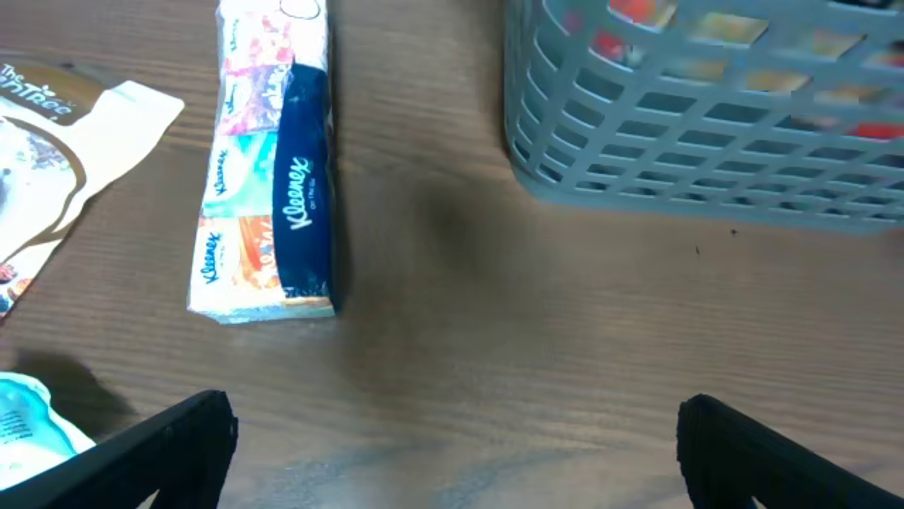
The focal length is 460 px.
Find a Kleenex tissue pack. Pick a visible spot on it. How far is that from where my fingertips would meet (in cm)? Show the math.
Where the fingertips would meet: pixel (451, 418), depth ≈ 9.5 cm
Kleenex tissue pack: pixel (269, 168), depth ≈ 26.9 cm
Forward = object depth - fingertip depth = 26.9 - 9.5 = 17.4 cm
Right of the fingertips ≈ -10.9 cm
Down from the fingertips ≈ -8.5 cm
Distance = sqrt(forward^2 + right^2 + down^2) = sqrt(17.4^2 + (-10.9)^2 + (-8.5)^2) = 22.2 cm
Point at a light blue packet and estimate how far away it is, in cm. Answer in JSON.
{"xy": [28, 416], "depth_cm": 24.0}
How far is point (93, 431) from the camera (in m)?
0.263
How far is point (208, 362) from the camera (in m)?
0.285
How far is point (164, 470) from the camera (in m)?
0.076
